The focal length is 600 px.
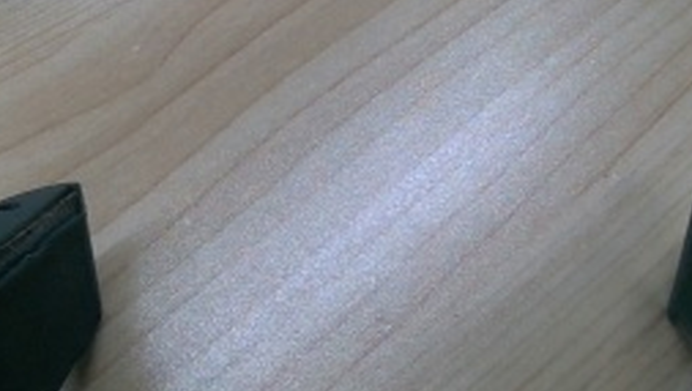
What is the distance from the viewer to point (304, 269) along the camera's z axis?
0.327 ft

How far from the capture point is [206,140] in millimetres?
109

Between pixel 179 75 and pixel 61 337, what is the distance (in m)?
0.058

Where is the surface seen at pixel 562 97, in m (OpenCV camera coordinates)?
(0.042, -0.019, 0.115)

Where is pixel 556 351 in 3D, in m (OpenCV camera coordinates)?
(0.034, 0.025, 0.095)

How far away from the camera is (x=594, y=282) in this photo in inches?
3.92

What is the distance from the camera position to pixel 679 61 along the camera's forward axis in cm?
11.9

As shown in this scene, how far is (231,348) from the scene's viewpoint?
9.4 centimetres

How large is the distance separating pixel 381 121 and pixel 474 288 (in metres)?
0.035

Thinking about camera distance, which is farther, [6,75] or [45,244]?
[6,75]

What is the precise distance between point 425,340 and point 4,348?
60 mm

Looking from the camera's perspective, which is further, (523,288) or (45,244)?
(523,288)

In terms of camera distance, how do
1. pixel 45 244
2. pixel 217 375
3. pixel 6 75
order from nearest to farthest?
1. pixel 45 244
2. pixel 217 375
3. pixel 6 75

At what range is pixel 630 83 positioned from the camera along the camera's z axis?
117 millimetres

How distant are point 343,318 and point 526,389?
3.1 cm

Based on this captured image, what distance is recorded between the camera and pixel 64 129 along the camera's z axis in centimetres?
11.0

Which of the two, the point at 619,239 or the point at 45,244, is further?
the point at 619,239

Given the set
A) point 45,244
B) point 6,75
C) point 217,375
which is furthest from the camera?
point 6,75

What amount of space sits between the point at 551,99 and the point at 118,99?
8.2cm

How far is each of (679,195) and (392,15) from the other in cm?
6.5

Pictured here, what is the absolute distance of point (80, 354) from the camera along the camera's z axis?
87mm

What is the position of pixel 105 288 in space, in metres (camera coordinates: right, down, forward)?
(-0.040, 0.015, 0.098)

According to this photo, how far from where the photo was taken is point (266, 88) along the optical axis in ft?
0.375
